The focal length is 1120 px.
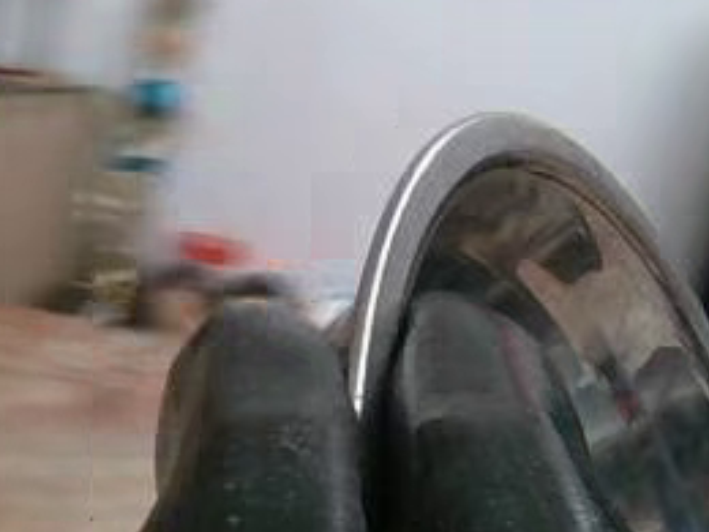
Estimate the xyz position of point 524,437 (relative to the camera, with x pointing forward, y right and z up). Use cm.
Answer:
(7.5, 1.2, -1.2)

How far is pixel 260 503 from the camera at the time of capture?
0.213 feet

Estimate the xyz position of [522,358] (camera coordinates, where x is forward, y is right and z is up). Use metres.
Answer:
(0.092, 0.014, -0.008)

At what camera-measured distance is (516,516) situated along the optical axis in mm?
67

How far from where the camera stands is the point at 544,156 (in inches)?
6.14

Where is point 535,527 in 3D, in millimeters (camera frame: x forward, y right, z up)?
(66, 11, -16)

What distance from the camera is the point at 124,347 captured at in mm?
893

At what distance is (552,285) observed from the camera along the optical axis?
180mm

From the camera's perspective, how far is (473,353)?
0.299 ft

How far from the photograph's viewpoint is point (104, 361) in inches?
33.58

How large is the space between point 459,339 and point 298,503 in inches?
1.25

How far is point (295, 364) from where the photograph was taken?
8.4cm

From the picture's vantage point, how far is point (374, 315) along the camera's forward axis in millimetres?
99
